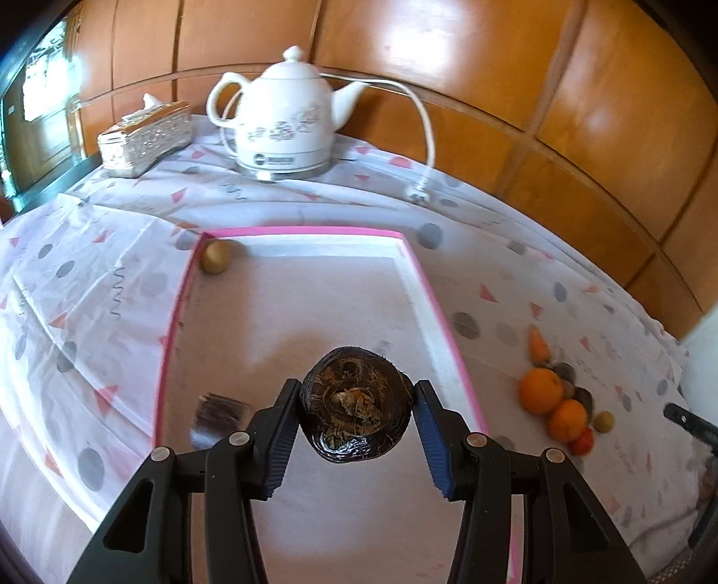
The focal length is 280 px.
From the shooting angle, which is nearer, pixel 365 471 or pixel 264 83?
pixel 365 471

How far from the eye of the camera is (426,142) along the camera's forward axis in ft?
1.270

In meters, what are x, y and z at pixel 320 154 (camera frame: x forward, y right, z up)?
(0.348, -0.052, 0.229)

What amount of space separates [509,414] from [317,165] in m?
0.390

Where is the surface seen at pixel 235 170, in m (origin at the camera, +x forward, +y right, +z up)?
(0.349, -0.183, 0.217)

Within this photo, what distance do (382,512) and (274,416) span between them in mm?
104

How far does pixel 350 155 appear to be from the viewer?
1.354 ft

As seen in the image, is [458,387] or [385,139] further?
[385,139]

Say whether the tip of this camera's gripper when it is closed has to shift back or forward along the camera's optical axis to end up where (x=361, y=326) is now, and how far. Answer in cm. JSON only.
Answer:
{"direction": "forward", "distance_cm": 8.2}

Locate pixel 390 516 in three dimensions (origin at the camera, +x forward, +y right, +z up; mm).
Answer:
(131, 20, -121)

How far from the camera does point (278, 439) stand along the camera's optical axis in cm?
7.8

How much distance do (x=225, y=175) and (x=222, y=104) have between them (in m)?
0.286

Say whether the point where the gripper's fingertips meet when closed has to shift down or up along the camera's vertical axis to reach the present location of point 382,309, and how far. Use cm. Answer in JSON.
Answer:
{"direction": "up", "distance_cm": 3.8}

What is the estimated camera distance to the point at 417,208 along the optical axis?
30.0 cm

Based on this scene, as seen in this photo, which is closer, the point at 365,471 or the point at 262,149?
the point at 365,471

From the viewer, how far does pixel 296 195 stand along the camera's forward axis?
303mm

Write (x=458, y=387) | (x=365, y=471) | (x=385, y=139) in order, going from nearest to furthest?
1. (x=365, y=471)
2. (x=458, y=387)
3. (x=385, y=139)

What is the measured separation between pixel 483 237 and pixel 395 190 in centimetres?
14.9

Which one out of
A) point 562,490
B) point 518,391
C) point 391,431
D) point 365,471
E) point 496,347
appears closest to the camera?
point 562,490

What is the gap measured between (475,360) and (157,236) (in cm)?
34.1

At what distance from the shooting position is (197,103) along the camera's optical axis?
0.420 meters

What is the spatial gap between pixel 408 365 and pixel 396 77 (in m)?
0.431

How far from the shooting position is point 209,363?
0.551 feet

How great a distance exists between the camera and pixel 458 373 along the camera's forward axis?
173 millimetres

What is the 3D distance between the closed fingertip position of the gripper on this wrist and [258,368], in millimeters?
79

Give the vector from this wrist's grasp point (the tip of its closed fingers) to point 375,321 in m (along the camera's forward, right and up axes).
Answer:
(0.088, 0.015, 0.028)

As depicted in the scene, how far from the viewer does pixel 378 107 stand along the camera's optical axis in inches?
14.37
